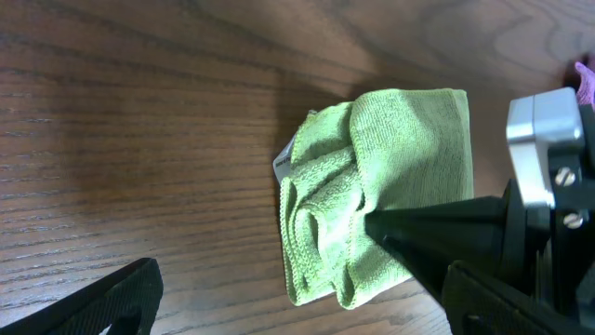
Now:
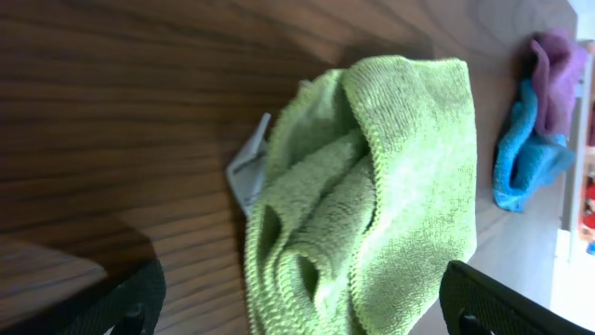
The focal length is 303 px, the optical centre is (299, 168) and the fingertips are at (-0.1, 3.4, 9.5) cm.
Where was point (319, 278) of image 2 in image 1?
[317, 227]
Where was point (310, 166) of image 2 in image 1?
[320, 161]
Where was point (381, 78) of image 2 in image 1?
[372, 108]
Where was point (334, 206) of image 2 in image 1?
[331, 186]
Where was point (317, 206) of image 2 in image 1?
[322, 186]
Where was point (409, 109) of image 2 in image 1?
[390, 129]
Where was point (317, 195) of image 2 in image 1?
[322, 180]
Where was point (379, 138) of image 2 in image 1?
[362, 149]
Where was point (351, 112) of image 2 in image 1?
[349, 131]
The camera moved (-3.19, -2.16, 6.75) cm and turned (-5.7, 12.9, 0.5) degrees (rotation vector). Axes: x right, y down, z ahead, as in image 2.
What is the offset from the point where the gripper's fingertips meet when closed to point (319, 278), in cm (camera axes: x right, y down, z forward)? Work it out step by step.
Match in image 1: (317, 227)
Lens distortion: small
With the camera's turn undone = (317, 227) rotated by (5.7, -12.9, -0.5) degrees = (249, 197)
Shift in y = 197 - 278 = -81 px
Pixels from centre = 197 - 168 = 29 px
Depth = (focal length · move down - pixels from centre · move ahead) / shift = (303 · (-2.16) - 29 · 6.75) / (-81) = (-654.48 - 195.75) / (-81) = -850.23 / (-81) = 10.5 cm
Right of the camera = (x - centre x) · depth / focal length = (319 - 299) · 10.5 / 303 = 0.7 cm
Down from the camera = (y - centre y) · depth / focal length = (278 - 168) · 10.5 / 303 = 3.8 cm
From the fingertips = (right, down, depth) - fingertips = (0.7, 3.8, 10.5) - (-0.1, 3.4, 9.5) = (0.8, 0.4, 1.0) cm
If I closed now, would that point be between the fingertips? maybe
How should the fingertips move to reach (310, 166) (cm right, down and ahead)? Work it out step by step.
Match in image 1: (320, 161)
Lens distortion: small
With the camera's turn undone = (320, 161) rotated by (5.7, -12.9, -0.5) degrees = (251, 130)
Shift in x = 251 - 310 = -59 px
Pixels from centre = 251 - 299 = -48 px
Depth = (focal length · move right - pixels from centre · move ahead) / shift = (303 · (-3.19) - (-48) · 6.75) / (-59) = (-966.57 - (-324)) / (-59) = -642.57 / (-59) = 10.9 cm
Right of the camera = (x - centre x) · depth / focal length = (310 - 299) · 10.9 / 303 = 0.4 cm
Down from the camera = (y - centre y) · depth / focal length = (166 - 168) · 10.9 / 303 = -0.1 cm
From the fingertips = (right, down, depth) - fingertips = (0.4, -0.1, 10.9) - (-0.1, 3.4, 9.5) = (0.5, -3.5, 1.4) cm
If I closed now, would that point be between the fingertips? no
